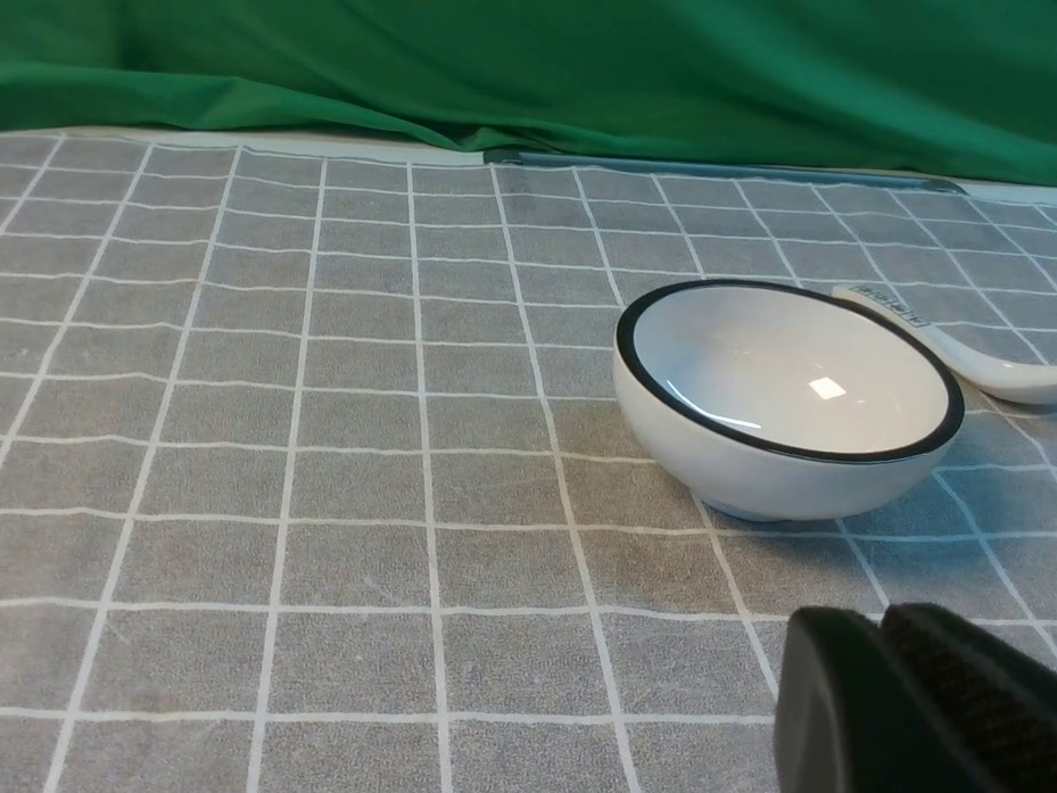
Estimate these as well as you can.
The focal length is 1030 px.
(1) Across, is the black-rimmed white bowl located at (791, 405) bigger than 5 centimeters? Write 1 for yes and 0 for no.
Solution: 1
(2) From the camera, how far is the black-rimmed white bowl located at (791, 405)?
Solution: It's 37.2 centimeters away.
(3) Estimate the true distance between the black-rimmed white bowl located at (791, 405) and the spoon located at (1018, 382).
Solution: It's about 12.1 centimeters.
